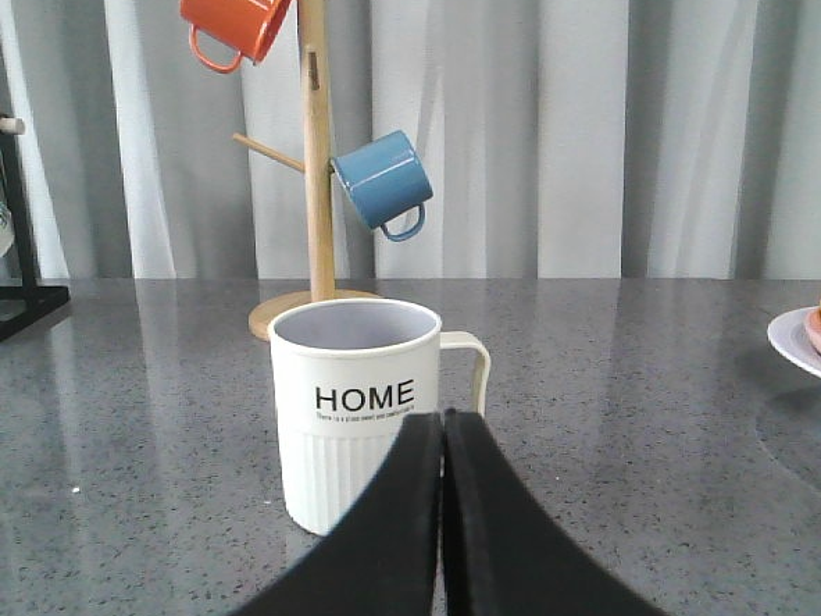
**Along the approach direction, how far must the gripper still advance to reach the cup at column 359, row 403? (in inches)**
6.3 in or so.

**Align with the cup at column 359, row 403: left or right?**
Pretty sure it's left.

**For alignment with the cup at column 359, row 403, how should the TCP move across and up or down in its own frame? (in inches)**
You'd move 1.5 in left and 2.9 in down.

